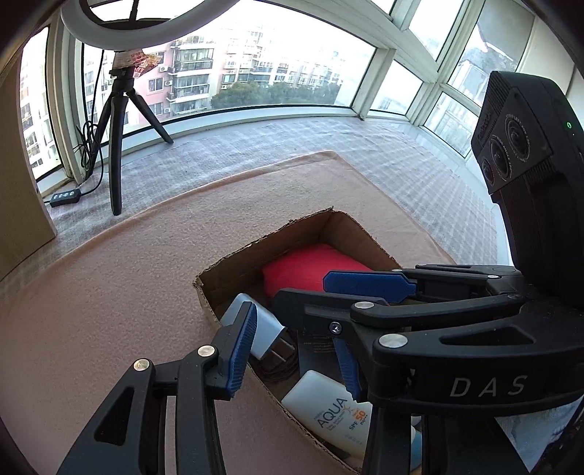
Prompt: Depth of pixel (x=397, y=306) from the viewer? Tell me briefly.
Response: Approximately 6.5 centimetres.

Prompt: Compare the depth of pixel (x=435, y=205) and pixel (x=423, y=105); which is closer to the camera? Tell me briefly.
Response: Pixel (x=435, y=205).

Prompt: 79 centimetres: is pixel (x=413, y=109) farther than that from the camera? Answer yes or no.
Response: yes

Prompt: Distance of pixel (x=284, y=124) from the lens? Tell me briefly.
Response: That's 50.1 centimetres.

